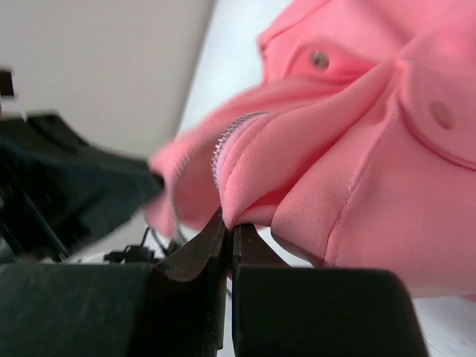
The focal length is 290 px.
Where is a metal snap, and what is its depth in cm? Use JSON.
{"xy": [440, 111], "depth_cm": 18.2}
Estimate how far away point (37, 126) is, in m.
0.201
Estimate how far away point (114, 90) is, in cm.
70.5
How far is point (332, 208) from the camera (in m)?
0.123
